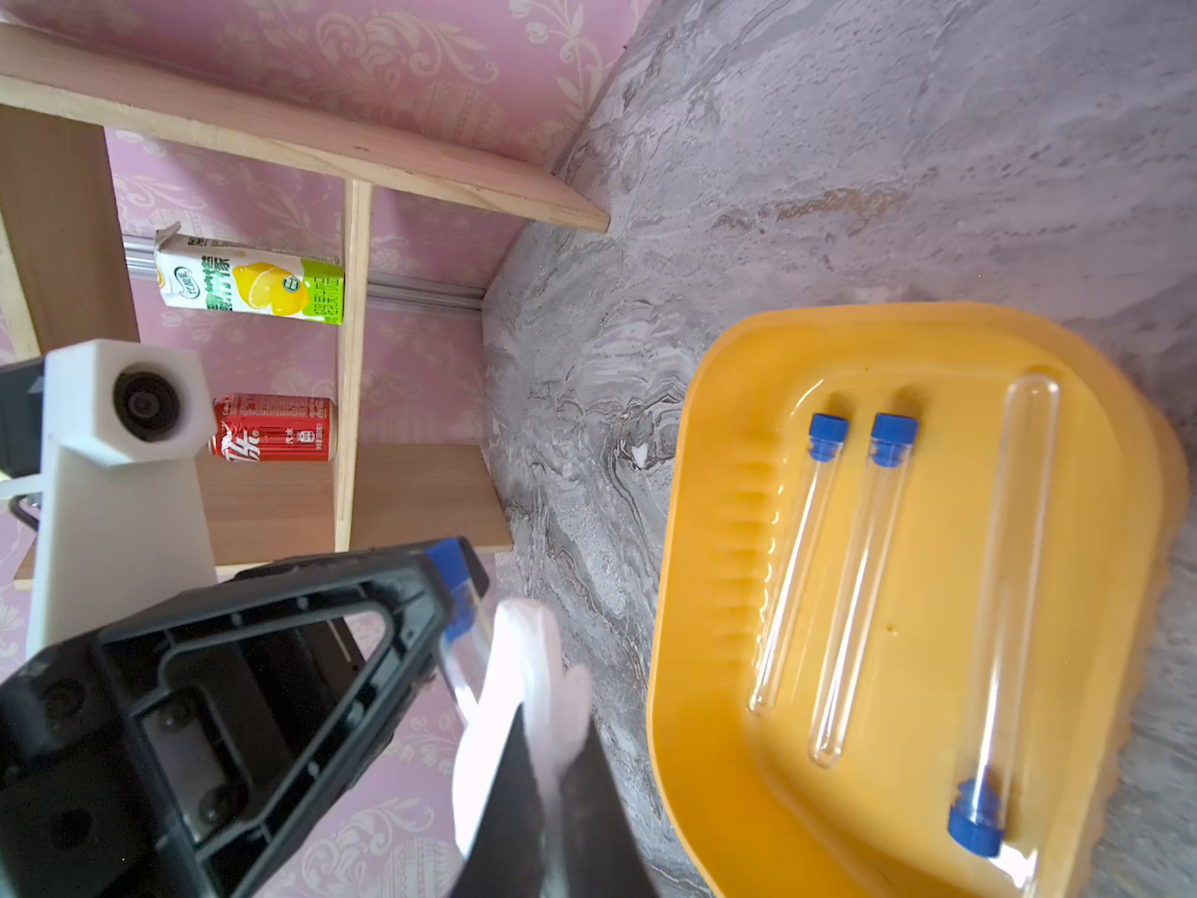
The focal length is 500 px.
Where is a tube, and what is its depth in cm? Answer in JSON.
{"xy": [1030, 406], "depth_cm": 17.6}
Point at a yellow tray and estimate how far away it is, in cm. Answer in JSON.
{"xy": [785, 828], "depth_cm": 25.3}
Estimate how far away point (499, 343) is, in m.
0.716
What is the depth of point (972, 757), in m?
0.193
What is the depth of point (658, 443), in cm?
38.1
